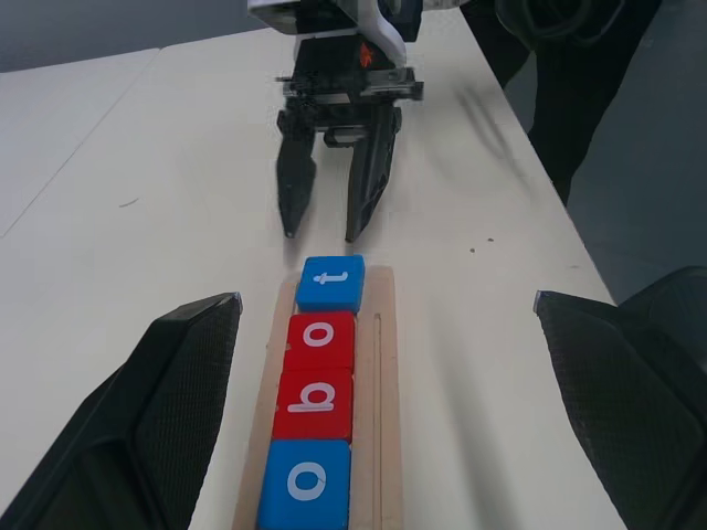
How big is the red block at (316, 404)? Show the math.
Physical size ≈ 2.7 cm
Endpoints: (277, 404), (351, 404)
Apparent size = 351 - 277 = 74 px
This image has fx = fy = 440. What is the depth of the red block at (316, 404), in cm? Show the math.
Distance from the camera = focal length * physical size / apparent size = 440 * 2.7 / 74 = 16.1 cm
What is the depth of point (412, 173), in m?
0.297
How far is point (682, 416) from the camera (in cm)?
6.0
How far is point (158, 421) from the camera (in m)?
0.063
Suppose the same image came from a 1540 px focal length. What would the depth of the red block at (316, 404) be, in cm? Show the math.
Distance from the camera = focal length * physical size / apparent size = 1540 * 2.7 / 74 = 56.2 cm
